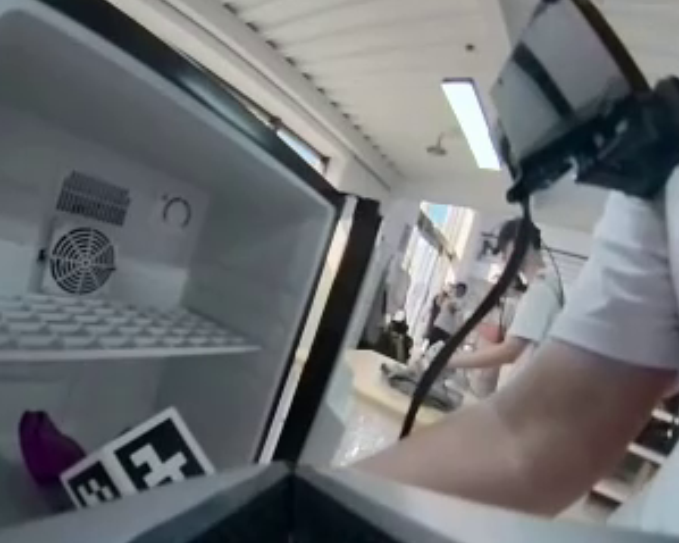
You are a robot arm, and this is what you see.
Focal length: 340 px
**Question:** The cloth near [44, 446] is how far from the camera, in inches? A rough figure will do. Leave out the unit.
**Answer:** 9

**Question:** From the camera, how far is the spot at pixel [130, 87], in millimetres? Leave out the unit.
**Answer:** 171

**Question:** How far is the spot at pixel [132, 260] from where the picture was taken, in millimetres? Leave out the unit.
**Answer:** 377

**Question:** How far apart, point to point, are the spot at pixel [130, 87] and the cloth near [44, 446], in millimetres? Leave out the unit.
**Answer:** 322

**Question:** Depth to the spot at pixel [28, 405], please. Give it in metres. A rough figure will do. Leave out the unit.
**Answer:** 0.29

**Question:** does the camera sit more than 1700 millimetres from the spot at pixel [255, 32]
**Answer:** yes

